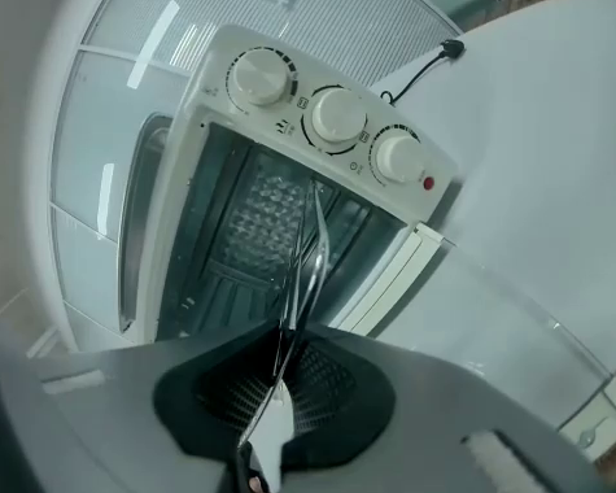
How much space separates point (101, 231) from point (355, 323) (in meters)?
1.515

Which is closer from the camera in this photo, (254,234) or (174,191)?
(174,191)

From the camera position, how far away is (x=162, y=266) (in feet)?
0.585

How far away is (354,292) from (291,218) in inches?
9.47

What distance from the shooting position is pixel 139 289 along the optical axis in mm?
179

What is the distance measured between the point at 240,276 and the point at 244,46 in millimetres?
450

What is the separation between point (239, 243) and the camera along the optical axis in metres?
0.433

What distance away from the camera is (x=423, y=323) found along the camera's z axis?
17.6 cm

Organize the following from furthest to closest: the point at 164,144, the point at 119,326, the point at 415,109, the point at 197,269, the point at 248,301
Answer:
the point at 248,301 → the point at 197,269 → the point at 415,109 → the point at 119,326 → the point at 164,144

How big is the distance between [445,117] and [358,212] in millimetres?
193

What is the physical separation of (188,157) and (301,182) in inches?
10.84

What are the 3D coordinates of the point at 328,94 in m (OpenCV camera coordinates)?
(0.016, -0.099, 0.107)

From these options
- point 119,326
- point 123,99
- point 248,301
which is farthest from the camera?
point 123,99

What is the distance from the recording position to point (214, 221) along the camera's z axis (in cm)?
34.3

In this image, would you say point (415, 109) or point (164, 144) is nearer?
point (164, 144)

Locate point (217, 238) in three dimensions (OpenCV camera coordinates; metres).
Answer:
(-0.204, -0.016, 0.413)

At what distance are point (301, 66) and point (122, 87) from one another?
1.210 meters

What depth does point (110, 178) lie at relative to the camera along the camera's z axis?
2.404ft

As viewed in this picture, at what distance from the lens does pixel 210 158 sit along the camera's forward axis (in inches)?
6.30

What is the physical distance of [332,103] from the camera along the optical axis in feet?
0.361

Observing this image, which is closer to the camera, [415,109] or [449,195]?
[449,195]

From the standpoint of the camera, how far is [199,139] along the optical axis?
12.8 cm

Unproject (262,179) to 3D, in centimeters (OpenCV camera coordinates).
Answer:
(-9.1, -13.6, 37.4)
